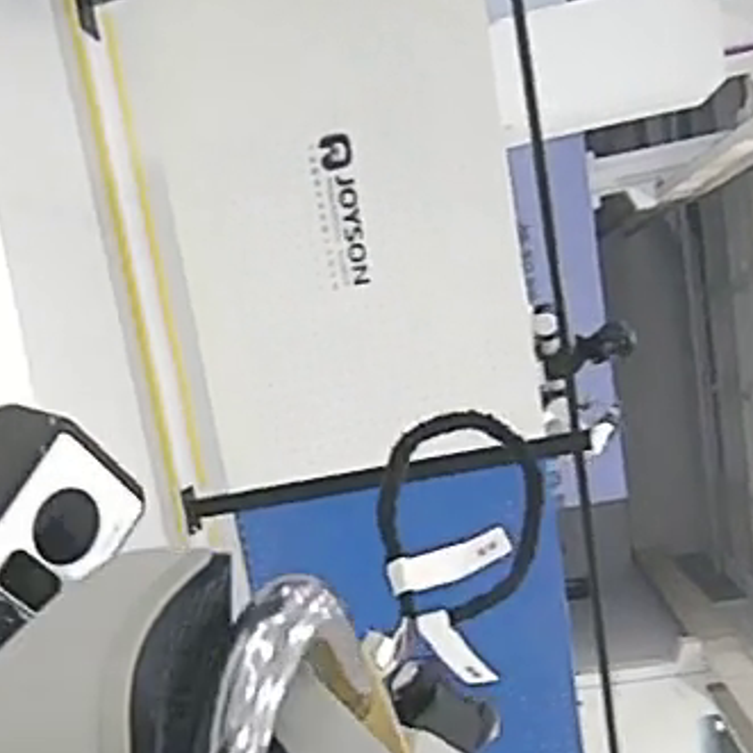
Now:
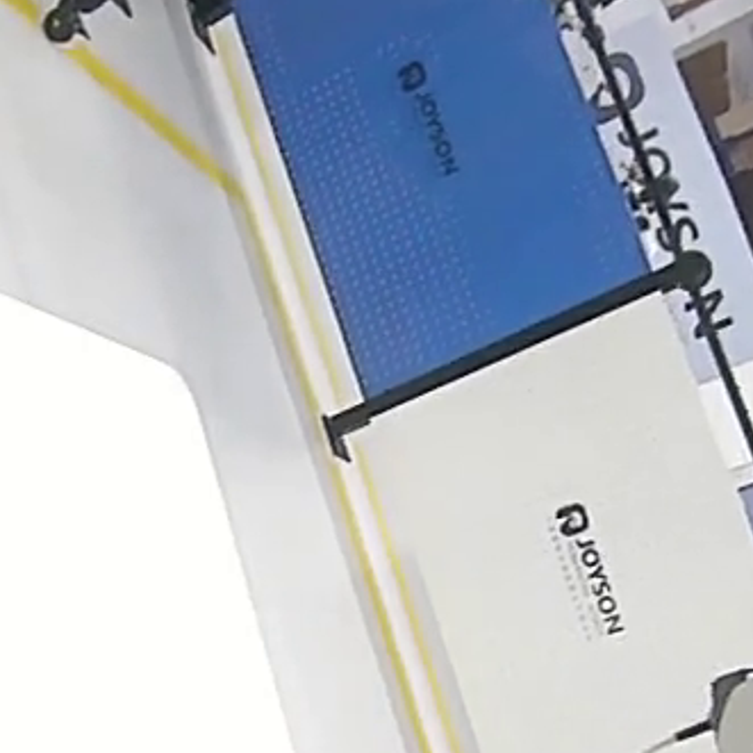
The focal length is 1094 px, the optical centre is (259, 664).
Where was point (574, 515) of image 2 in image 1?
[337, 146]
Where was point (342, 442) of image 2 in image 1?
[92, 14]
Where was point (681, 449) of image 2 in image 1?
[452, 94]
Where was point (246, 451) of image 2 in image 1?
out of view
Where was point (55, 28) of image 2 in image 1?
out of view
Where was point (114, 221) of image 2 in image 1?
out of view
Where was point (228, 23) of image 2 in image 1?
out of view
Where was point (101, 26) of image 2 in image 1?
out of view
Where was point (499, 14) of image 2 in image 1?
out of view
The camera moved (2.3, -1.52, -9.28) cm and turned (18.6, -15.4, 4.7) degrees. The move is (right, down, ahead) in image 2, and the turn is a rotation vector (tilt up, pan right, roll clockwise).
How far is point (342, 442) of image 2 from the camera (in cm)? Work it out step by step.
Match in image 1: (92, 14)
Lens distortion: too large to triangulate
Depth ≈ 316.8 cm
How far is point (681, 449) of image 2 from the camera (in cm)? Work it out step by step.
Match in image 1: (452, 94)
Lens distortion: too large to triangulate
Depth ≈ 273.3 cm
